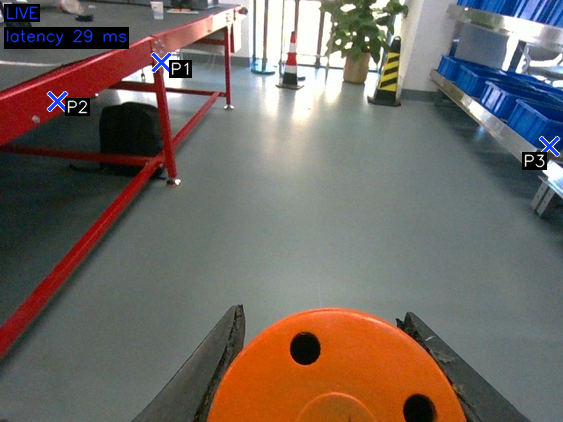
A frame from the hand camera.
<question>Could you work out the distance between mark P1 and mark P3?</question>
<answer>Approximately 222.8cm</answer>
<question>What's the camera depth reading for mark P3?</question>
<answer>Approximately 207.1cm</answer>
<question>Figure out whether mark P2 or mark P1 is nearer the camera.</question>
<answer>Mark P2</answer>
